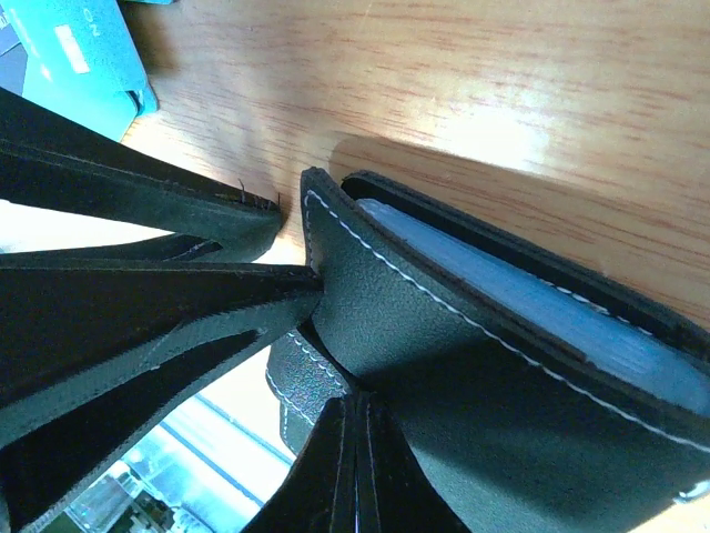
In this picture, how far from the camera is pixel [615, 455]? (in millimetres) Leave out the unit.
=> 58
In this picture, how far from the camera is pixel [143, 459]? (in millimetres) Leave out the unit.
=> 547
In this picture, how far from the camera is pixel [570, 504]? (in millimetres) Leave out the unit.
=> 68
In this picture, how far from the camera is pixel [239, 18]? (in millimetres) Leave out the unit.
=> 78
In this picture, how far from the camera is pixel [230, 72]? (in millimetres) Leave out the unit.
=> 88
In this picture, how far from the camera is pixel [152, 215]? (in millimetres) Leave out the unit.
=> 83
